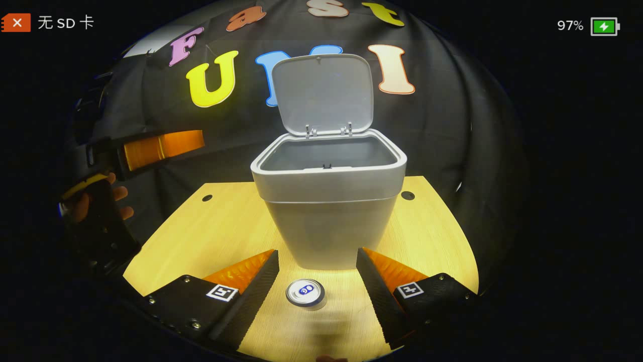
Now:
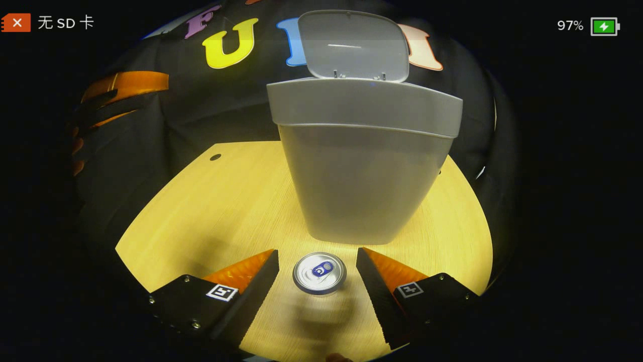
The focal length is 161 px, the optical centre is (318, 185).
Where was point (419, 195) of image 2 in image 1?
[376, 234]
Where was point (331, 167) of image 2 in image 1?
[305, 224]
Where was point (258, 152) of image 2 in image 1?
[247, 192]
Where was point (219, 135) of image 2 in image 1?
[208, 171]
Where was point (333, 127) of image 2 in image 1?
[303, 203]
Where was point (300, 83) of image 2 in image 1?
[276, 174]
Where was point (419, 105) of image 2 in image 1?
[363, 183]
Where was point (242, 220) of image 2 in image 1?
[242, 256]
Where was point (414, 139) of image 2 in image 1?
[361, 204]
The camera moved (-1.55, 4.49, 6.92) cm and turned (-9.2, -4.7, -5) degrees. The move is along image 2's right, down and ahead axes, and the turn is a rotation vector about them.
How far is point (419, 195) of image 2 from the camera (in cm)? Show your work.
In image 1: (376, 234)
Lens distortion: too large to triangulate
Depth ≈ 16.1 cm
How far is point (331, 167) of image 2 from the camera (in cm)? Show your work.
In image 1: (305, 224)
Lens distortion: too large to triangulate
Depth ≈ 15.4 cm
